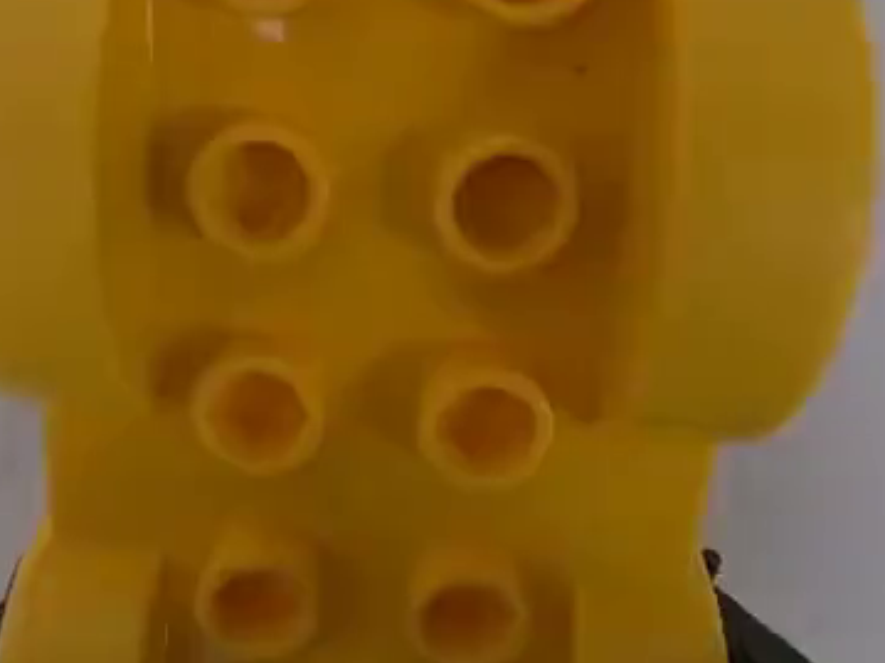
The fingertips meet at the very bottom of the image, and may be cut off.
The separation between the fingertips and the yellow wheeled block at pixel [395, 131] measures 5.4 cm.
